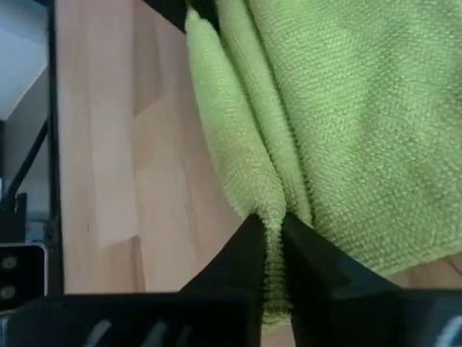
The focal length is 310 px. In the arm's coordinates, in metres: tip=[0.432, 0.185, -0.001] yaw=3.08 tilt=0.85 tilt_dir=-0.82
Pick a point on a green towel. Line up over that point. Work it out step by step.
Green towel: at (372, 99)
Where the gripper would land: (274, 227)
Offset right in the picture ≈ 0.036 m
Offset up in the picture ≈ 0.038 m
Picture right, in the arm's axes = (cos(yaw), sin(yaw)) = (cos(3.08), sin(3.08)) = (-0.998, 0.062)
Picture up, in the arm's axes = (-sin(yaw), cos(yaw)) = (-0.062, -0.998)
Move = offset right × picture right + offset up × picture up = 0.036 × (-0.998, 0.062) + 0.038 × (-0.062, -0.998) = (-0.038, -0.036) m
New position = tip + move = (0.432, 0.185) + (-0.038, -0.036) = (0.394, 0.149) m
Length of the move = √((-0.038)² + (-0.036)²) = 0.052 m
Lined up to begin with (within 0.02 m)? 0.052 ≥ 0.02, so no
